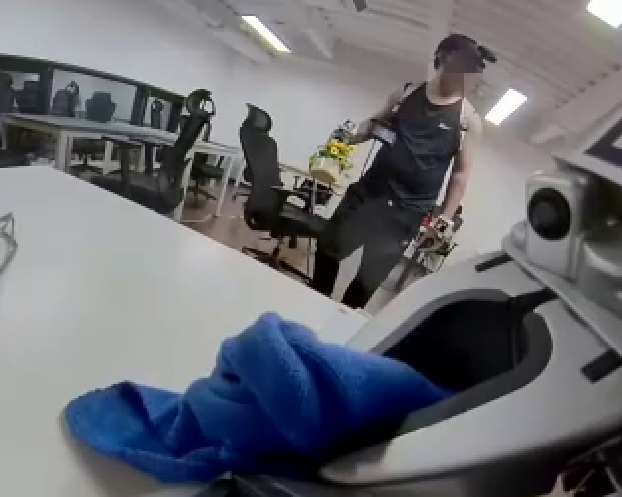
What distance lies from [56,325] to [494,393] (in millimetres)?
222

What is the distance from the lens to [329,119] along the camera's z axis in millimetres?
4842

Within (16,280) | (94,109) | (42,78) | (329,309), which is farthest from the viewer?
(94,109)

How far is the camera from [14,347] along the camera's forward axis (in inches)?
4.30

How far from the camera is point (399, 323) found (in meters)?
0.12

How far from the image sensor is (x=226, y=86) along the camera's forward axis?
5064mm

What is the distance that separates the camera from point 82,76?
3.00 m

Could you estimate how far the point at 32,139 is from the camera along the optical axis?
2057 millimetres

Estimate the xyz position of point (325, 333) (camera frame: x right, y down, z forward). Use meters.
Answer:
(0.016, 0.078, 0.274)

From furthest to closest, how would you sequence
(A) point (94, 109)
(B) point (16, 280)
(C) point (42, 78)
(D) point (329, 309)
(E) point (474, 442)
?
(A) point (94, 109)
(C) point (42, 78)
(D) point (329, 309)
(B) point (16, 280)
(E) point (474, 442)

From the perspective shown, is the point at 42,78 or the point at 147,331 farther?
the point at 42,78

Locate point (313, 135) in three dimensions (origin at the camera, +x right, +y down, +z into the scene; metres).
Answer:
(0.084, -1.775, 4.846)

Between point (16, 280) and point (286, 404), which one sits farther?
point (16, 280)

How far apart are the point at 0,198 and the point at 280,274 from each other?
15.43 inches

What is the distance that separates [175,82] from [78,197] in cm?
489.1

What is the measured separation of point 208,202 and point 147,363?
3936 millimetres

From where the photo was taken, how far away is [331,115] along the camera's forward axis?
190.48 inches

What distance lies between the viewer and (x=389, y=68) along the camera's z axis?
15.353 ft

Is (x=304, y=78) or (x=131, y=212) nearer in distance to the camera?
(x=131, y=212)

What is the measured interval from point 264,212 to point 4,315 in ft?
6.39

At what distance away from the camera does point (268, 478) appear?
8.4 centimetres

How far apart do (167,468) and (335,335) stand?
0.20m

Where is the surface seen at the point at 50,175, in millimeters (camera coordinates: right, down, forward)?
(-462, -169, 432)
